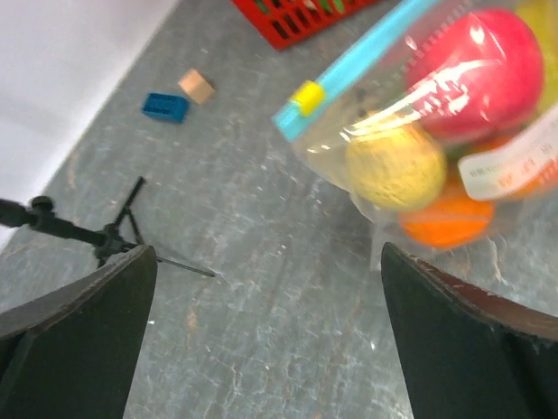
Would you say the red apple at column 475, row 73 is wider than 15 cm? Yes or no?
No.
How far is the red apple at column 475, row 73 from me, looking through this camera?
21.1 cm.
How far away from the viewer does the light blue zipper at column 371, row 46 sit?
19.1 cm.
